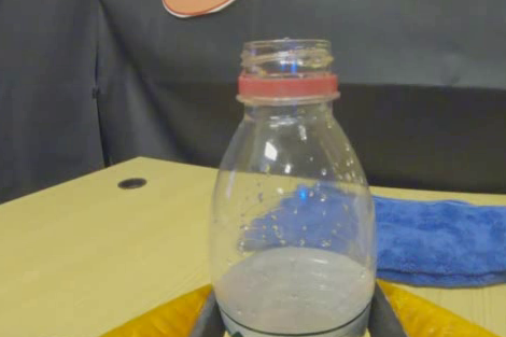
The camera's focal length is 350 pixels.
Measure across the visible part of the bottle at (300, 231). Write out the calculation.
Real span ≈ 5.4 cm
Edge pixels: (210, 231), (373, 231)
Span in pixels = 373 - 210 = 163 px
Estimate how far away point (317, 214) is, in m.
0.10
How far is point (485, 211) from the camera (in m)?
0.39
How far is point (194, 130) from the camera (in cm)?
75.3
